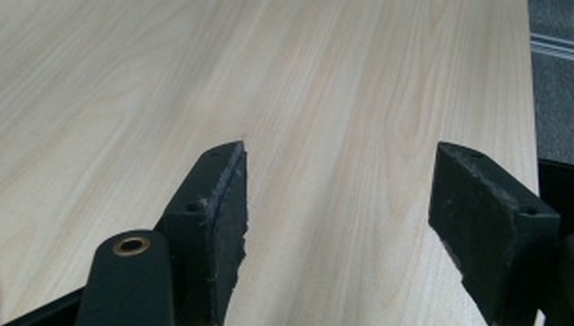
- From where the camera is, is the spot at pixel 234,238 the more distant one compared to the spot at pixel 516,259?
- yep
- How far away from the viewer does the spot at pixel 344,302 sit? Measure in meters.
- about 0.180 m
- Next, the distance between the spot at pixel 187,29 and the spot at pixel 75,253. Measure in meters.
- about 0.163 m
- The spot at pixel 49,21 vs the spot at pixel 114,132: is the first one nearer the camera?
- nope
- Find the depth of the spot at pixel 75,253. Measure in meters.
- about 0.194 m
